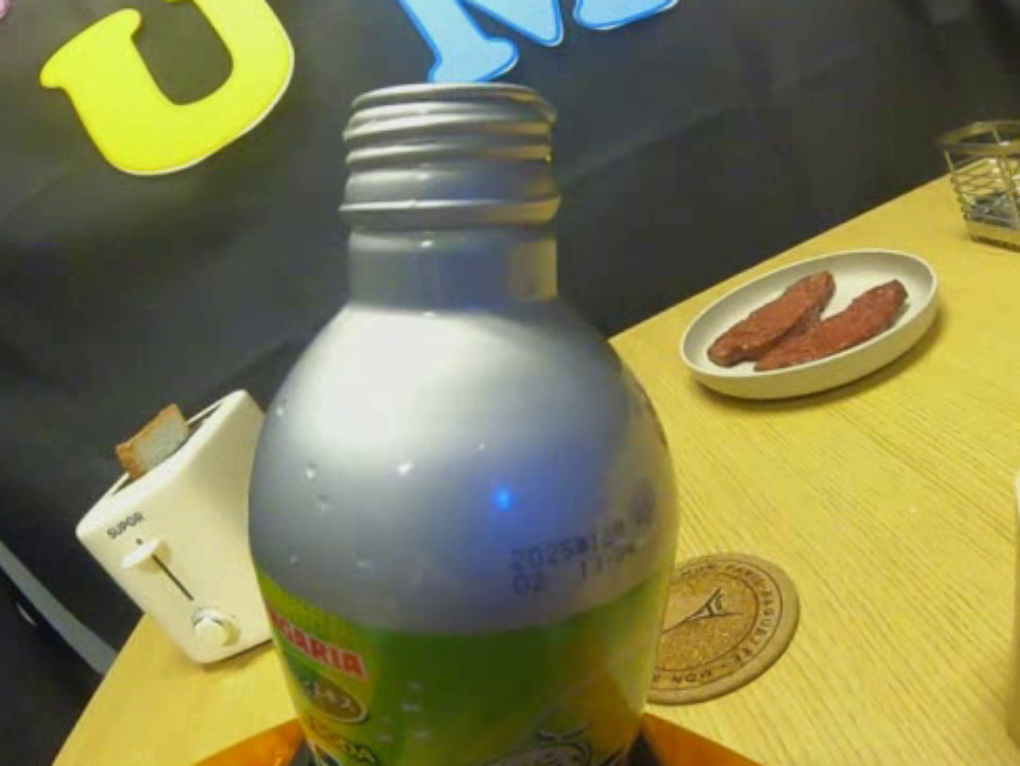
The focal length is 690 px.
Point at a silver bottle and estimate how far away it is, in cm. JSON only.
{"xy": [461, 472], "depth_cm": 8.0}
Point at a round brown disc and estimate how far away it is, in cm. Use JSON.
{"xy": [732, 609], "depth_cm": 29.9}
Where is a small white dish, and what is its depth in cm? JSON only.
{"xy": [863, 266], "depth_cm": 50.6}
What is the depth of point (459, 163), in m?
0.079
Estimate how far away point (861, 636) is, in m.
0.246
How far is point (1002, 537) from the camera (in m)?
0.238
